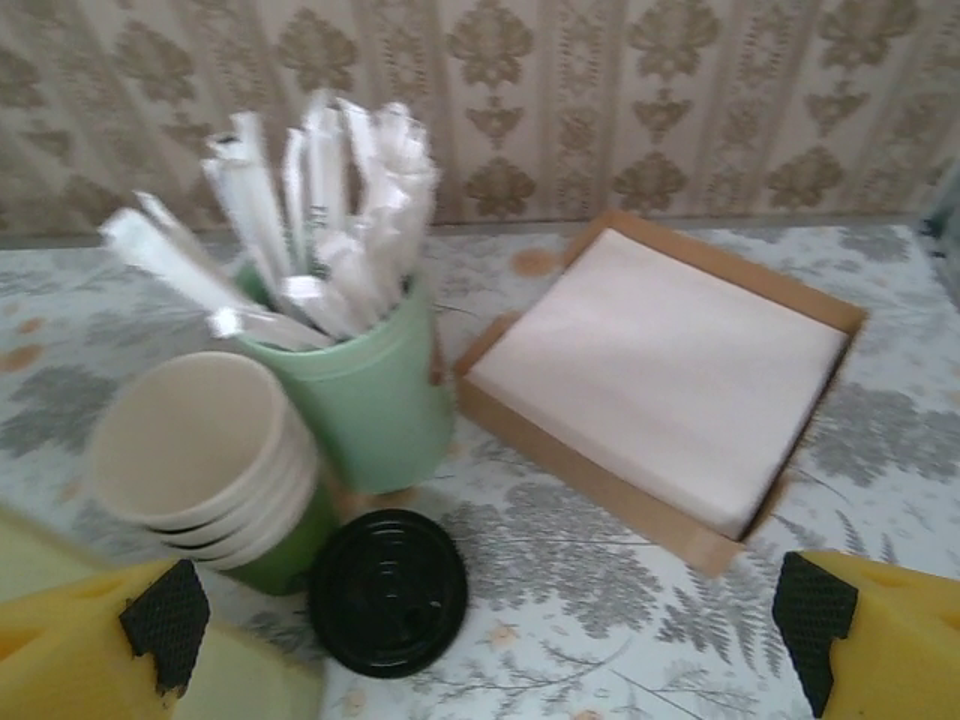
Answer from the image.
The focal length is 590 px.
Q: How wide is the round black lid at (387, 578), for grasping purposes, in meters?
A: Maybe 0.09 meters.
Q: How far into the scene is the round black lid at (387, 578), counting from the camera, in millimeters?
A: Maybe 346 millimeters.
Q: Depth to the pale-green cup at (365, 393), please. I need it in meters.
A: Estimated at 0.31 meters.
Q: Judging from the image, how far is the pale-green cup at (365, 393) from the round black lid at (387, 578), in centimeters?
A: Somewhere around 12 centimeters.
